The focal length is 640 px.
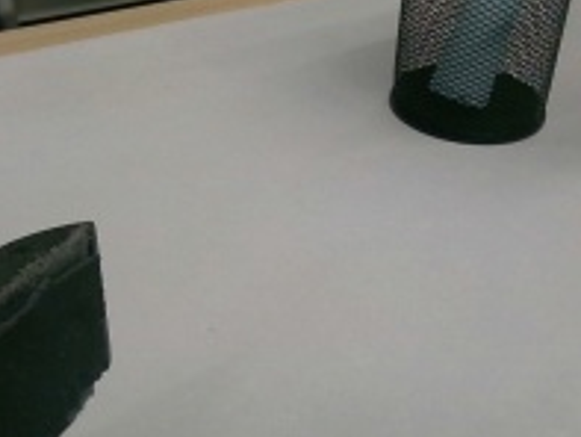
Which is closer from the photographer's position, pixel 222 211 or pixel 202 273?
pixel 202 273

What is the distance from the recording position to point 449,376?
0.196 m

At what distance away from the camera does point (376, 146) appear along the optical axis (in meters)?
0.304

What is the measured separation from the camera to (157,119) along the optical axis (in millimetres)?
322

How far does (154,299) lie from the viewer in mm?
223

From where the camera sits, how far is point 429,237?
249 mm

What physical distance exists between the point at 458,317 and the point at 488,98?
4.94 inches

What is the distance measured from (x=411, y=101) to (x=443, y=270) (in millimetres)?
113

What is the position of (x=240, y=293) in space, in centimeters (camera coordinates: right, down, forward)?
(-1.7, 2.6, 22.5)

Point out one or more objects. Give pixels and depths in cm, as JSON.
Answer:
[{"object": "hairbrush handle", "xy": [479, 25], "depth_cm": 27.4}]

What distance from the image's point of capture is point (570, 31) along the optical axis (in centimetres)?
43.6

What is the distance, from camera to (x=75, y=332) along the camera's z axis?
8.0cm

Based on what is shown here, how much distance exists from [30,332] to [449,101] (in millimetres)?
261

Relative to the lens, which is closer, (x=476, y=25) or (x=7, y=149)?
(x=476, y=25)

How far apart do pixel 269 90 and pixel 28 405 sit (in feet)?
0.958

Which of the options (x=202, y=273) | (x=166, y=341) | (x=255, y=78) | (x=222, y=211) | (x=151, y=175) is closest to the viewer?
(x=166, y=341)

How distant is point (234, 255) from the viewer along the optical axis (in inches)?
9.51

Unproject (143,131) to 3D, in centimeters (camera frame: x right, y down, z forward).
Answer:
(-6.9, -4.2, 31.3)
